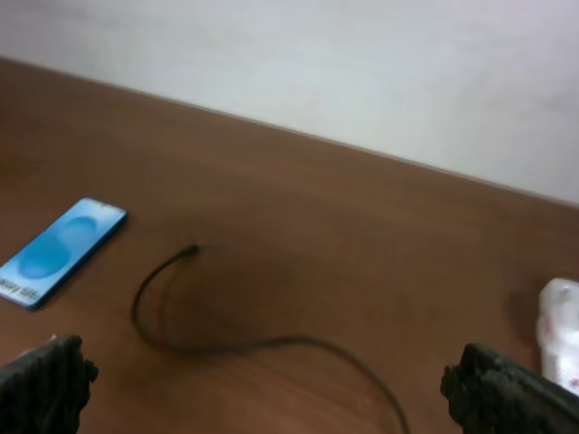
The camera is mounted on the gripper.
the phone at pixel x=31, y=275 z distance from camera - 0.43 meters.
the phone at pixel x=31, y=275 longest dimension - 0.16 meters.
